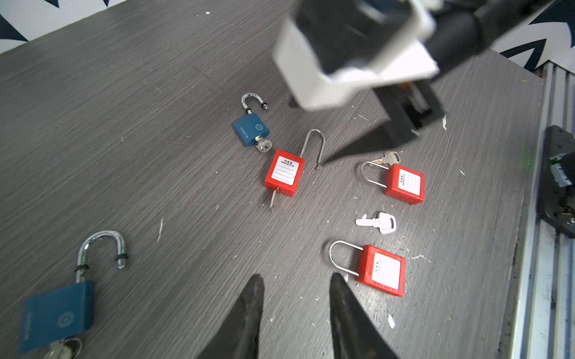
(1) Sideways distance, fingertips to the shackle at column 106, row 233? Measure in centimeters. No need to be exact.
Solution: 19 cm left.
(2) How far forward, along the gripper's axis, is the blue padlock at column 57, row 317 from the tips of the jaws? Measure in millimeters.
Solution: 42 mm.
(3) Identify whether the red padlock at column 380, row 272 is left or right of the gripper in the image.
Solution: Right.
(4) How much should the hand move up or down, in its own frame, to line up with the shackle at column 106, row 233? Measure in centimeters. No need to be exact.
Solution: 6 cm down.
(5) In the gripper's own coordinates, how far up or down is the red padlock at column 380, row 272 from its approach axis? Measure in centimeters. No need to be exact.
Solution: 10 cm down.
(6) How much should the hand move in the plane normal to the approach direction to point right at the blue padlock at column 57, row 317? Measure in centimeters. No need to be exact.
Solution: 20 cm left and 9 cm down.
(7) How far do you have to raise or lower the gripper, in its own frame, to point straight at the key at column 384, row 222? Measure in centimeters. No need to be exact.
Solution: 8 cm down.
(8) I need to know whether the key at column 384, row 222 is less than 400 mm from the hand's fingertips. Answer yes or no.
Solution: Yes.
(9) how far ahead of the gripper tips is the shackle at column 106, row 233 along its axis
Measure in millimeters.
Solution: 99 mm.
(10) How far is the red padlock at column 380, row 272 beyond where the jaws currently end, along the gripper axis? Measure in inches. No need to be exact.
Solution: 3 in.
